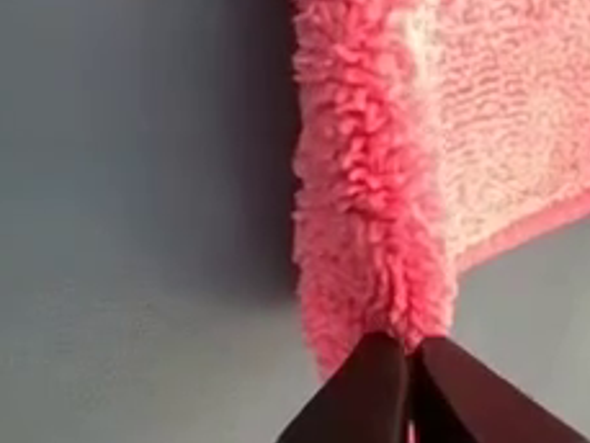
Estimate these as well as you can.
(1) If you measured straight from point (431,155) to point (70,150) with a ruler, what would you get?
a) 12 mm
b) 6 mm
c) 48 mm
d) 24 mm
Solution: c) 48 mm
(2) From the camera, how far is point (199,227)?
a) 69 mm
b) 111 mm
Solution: b) 111 mm
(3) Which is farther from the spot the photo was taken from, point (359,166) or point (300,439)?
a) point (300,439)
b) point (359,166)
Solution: b) point (359,166)
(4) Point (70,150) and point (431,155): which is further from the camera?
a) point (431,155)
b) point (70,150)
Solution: a) point (431,155)
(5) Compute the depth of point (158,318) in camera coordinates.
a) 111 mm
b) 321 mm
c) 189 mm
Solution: a) 111 mm
